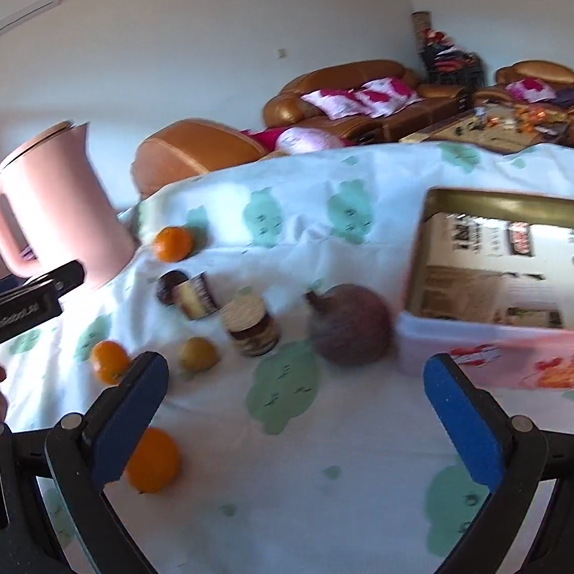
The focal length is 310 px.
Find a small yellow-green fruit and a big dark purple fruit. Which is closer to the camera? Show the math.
Small yellow-green fruit: at (198, 354), depth ~ 19.8 cm
Big dark purple fruit: at (352, 333), depth ~ 16.0 cm
Depths: 16.0 < 19.8
Answer: big dark purple fruit
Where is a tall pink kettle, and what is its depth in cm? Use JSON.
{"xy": [52, 216], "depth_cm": 29.2}
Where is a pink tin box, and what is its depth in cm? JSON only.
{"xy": [546, 348], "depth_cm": 10.9}
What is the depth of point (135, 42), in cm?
165.4
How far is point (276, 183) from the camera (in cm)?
31.8
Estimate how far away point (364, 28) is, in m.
2.773
